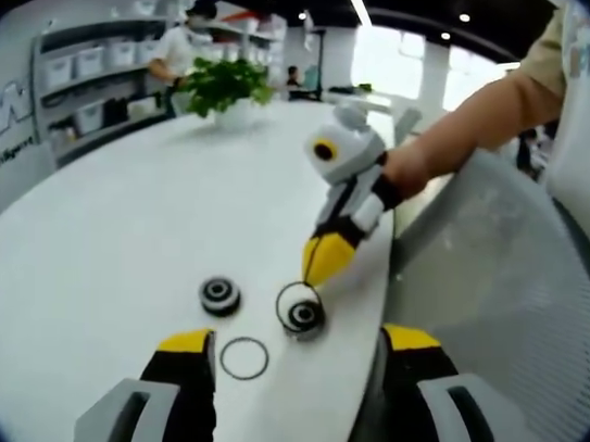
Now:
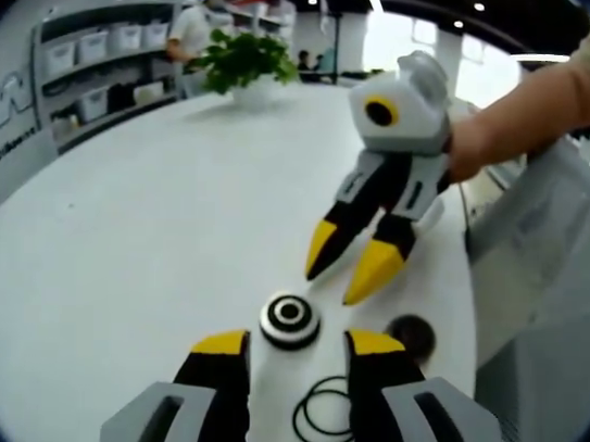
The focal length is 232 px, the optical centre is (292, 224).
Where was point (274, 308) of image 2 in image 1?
[207, 288]
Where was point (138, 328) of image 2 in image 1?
[123, 301]
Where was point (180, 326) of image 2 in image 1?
[151, 300]
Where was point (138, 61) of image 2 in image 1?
[132, 76]
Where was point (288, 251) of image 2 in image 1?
[231, 251]
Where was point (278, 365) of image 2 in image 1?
[210, 326]
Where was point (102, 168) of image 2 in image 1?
[99, 185]
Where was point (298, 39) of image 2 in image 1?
[287, 55]
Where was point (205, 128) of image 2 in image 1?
[187, 150]
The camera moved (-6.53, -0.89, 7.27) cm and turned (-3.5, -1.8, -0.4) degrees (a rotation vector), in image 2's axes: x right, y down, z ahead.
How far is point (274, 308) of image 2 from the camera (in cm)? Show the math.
Match in image 1: (207, 288)
Lens distortion: too large to triangulate
Estimated depth ≈ 15.1 cm
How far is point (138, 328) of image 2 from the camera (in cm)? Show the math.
Match in image 1: (123, 301)
Lens distortion: too large to triangulate
Estimated depth ≈ 14.4 cm
